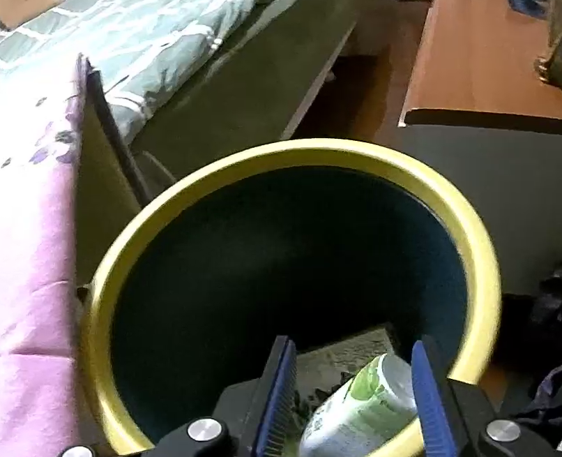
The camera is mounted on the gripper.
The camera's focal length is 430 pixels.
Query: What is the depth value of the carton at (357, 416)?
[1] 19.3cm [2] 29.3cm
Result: 2
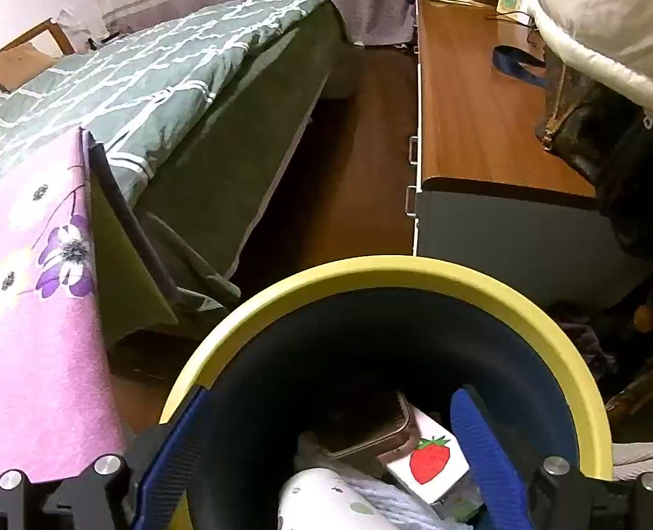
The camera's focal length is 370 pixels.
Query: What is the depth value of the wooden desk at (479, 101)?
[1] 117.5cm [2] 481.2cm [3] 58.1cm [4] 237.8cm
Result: 3
